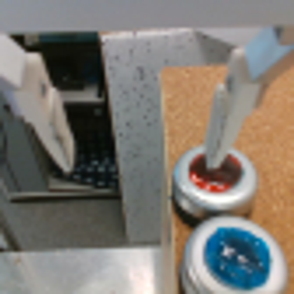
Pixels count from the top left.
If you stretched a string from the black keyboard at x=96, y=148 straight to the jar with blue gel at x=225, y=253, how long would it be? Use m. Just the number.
1.745
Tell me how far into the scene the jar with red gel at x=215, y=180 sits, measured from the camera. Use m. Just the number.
0.286
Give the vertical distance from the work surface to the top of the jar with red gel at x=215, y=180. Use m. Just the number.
0.041
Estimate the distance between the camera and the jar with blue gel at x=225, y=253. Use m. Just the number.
0.234
